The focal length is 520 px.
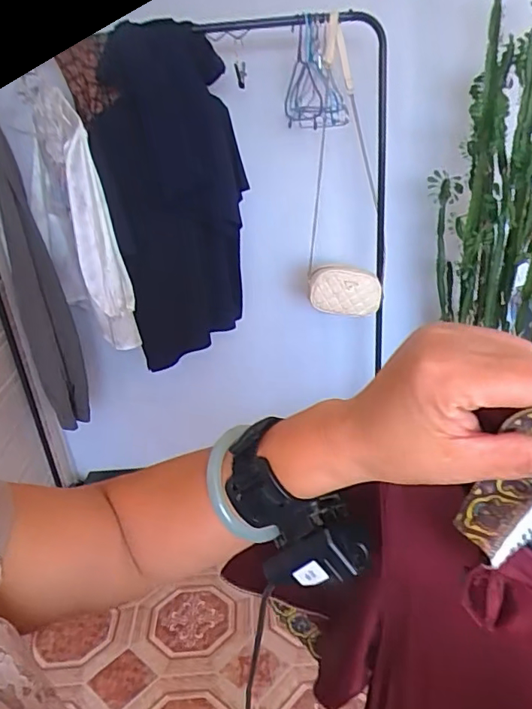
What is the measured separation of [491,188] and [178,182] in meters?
0.750

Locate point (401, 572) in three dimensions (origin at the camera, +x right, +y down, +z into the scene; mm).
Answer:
(83, 133, 320)

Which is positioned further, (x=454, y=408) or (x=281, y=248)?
(x=281, y=248)

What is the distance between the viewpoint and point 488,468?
220 mm

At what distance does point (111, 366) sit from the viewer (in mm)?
1817

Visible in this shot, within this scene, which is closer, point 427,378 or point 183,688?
point 427,378

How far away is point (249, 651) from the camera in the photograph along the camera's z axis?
1.391 meters

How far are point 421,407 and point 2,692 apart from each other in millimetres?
212

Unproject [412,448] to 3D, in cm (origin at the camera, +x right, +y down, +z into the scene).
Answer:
(6.5, 4.2, 23.3)

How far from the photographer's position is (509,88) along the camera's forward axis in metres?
1.108

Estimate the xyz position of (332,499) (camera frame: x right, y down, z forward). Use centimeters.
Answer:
(4.0, 8.7, 31.5)

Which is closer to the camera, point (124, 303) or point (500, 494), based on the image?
point (500, 494)

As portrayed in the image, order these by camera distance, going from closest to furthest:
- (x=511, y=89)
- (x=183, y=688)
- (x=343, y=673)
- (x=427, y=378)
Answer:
(x=427, y=378)
(x=343, y=673)
(x=511, y=89)
(x=183, y=688)

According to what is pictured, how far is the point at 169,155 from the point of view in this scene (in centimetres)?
130.0

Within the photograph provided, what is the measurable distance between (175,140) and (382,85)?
2.016 feet

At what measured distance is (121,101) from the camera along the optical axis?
1197 millimetres

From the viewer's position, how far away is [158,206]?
4.640 feet

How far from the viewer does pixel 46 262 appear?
1.385 meters

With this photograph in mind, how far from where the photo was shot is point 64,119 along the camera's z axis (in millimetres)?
1131

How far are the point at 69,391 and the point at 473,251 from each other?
113.8cm

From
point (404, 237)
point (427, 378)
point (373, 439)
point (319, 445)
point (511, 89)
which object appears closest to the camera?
point (427, 378)

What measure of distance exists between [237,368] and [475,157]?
0.939m

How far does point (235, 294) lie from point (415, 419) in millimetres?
1289
